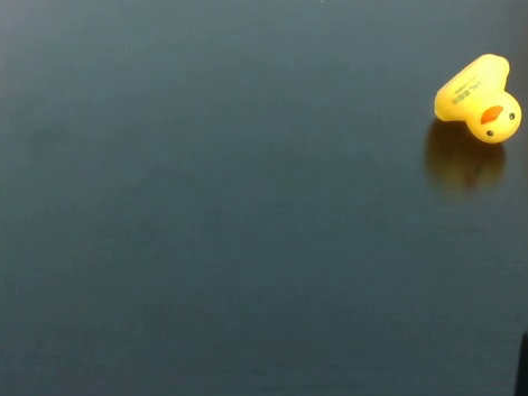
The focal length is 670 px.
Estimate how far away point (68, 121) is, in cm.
37.9
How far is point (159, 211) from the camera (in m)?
0.328
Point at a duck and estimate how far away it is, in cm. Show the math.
Location: (474, 98)
Endpoints: (468, 129), (504, 58)
Size in pixels = √((504 - 468)² + (129 - 58)²) = 80 px
True size ≈ 4.4 cm
Distance = focal length · true size / size in pixels = 670 · 4.4 / 80 = 36.9 cm
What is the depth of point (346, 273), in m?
0.309
